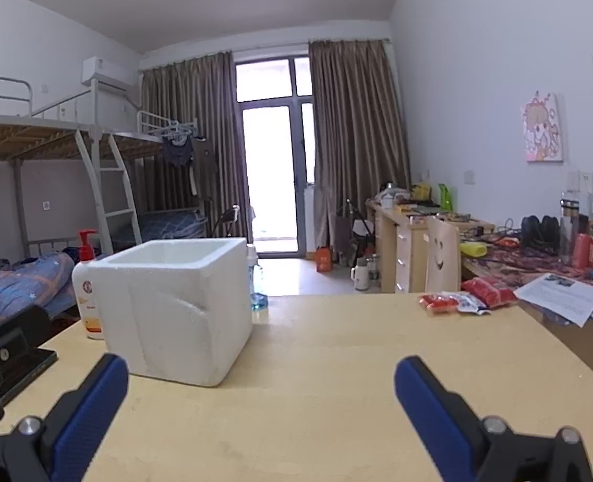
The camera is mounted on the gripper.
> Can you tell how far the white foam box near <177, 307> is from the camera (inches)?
12.9
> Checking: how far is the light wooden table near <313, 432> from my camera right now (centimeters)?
27.2
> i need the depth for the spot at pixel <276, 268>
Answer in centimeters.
355.3
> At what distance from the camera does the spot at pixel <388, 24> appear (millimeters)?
3214
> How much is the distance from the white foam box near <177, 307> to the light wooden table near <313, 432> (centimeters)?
19.7
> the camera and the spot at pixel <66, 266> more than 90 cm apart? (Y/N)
Y
